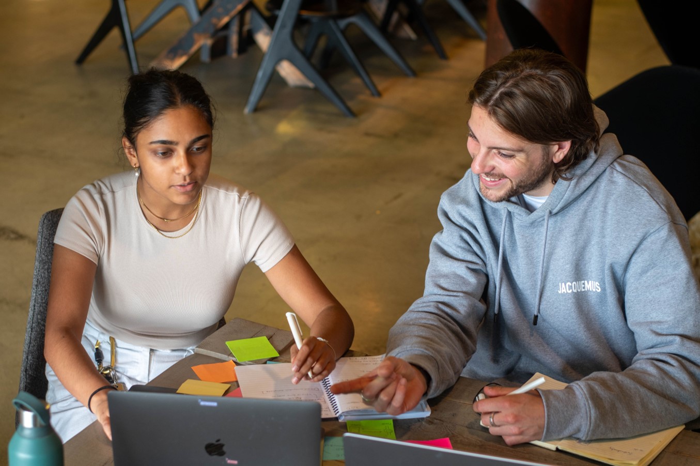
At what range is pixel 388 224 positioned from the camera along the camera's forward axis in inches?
145

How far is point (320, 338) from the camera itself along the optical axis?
153 centimetres

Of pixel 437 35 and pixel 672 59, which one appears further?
pixel 437 35

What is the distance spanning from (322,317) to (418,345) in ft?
0.94

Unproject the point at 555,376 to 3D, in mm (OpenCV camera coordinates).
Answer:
(457, 319, 1630)

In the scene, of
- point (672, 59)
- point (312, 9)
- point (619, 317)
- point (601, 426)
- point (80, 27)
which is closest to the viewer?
point (601, 426)

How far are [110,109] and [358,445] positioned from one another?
435cm

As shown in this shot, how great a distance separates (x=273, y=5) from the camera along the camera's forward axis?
5.20m

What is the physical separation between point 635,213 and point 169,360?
110 cm

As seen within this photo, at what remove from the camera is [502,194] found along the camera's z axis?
5.13 feet

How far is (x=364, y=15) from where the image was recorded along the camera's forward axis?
5.38 meters

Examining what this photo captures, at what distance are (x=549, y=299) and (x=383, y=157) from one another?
2.88 m

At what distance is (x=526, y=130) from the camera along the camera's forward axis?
4.91 ft

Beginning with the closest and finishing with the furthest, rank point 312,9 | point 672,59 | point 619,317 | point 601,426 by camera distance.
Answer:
point 601,426
point 619,317
point 672,59
point 312,9

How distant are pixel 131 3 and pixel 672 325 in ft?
23.1

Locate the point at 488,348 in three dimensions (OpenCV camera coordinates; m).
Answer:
(0.32, 0.27, 1.70)

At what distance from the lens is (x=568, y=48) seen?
371 cm

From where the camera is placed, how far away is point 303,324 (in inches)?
119

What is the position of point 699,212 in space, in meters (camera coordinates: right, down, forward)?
(1.09, -0.07, 2.28)

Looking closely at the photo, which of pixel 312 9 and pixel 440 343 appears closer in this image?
pixel 440 343

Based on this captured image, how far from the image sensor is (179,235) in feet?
5.59

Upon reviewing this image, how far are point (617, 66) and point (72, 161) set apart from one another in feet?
14.3

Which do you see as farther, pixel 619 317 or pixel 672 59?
pixel 672 59
